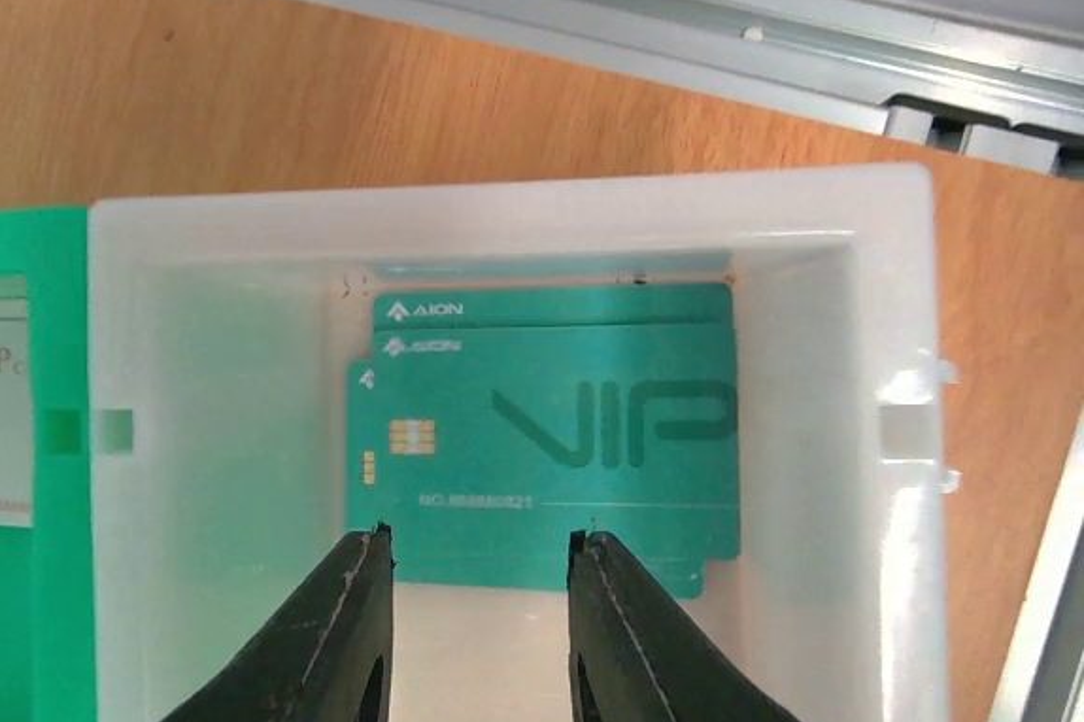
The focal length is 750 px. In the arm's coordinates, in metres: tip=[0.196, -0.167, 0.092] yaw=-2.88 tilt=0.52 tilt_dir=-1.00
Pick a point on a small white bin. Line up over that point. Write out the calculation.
Small white bin: at (229, 303)
Where the gripper would land: (539, 465)
Gap right in the image: about -0.049 m
Gap up in the image: about 0.037 m
Image right, in the arm's axes = (cos(yaw), sin(yaw)) = (cos(-2.88), sin(-2.88)) = (-0.966, -0.259)
Image up, in the arm's axes = (-sin(yaw), cos(yaw)) = (0.259, -0.966)
Move = gap right * image right + gap up * image up = -0.049 * (-0.966, -0.259) + 0.037 * (0.259, -0.966) = (0.057, -0.023) m
Goal = tip + move = (0.196, -0.167) + (0.057, -0.023) = (0.253, -0.190) m
Length of the move = sqrt(0.057^2 + (-0.023)^2) = 0.061 m
Lined up to begin with (within 0.02 m)? 0.061 >= 0.02, so no
